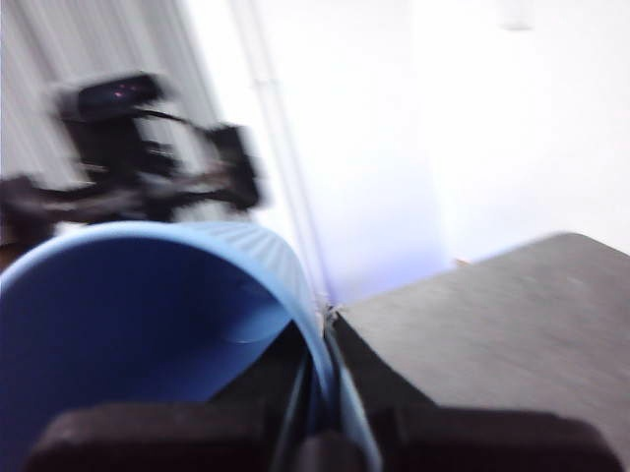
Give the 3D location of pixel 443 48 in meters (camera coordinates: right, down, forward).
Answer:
(0.341, -0.527, 1.260)

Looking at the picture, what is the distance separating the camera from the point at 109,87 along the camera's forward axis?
302 millimetres

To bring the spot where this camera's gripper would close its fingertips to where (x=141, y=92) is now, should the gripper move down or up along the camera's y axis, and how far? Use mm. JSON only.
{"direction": "up", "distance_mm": 123}

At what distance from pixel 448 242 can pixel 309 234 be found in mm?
488

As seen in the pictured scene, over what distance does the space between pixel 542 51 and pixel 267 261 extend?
1.06 m

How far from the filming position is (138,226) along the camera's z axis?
0.303 feet

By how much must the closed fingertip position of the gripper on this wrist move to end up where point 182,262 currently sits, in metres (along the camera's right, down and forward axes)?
(-0.054, -0.015, 0.038)

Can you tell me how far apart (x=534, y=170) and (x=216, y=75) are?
0.92m

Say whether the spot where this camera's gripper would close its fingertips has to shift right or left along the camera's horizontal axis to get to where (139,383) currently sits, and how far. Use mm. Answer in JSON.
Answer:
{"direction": "left", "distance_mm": 62}

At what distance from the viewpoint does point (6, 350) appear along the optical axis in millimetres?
108

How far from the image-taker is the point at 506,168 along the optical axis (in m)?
1.18

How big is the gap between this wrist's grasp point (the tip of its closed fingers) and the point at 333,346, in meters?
0.03

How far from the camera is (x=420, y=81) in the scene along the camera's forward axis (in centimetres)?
140.2

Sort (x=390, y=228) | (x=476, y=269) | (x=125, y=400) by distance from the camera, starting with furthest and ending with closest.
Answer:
(x=390, y=228)
(x=476, y=269)
(x=125, y=400)

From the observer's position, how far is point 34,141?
1.30 m

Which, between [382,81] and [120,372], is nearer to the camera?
[120,372]

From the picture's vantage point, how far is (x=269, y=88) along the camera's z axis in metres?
1.35

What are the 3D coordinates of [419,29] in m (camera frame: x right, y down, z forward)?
(0.289, -0.611, 1.328)

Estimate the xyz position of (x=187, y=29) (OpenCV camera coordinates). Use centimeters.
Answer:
(-38.2, -58.1, 126.2)

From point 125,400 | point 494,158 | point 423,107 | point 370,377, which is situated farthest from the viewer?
point 423,107

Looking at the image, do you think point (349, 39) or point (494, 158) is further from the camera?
point (349, 39)

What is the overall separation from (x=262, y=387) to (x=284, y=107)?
1.36 meters

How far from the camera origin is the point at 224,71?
131.9 cm

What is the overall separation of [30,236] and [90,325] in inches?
9.00

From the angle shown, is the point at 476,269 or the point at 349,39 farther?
the point at 349,39

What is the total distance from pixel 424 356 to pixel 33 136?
49.15 inches

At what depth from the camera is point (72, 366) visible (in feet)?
0.42
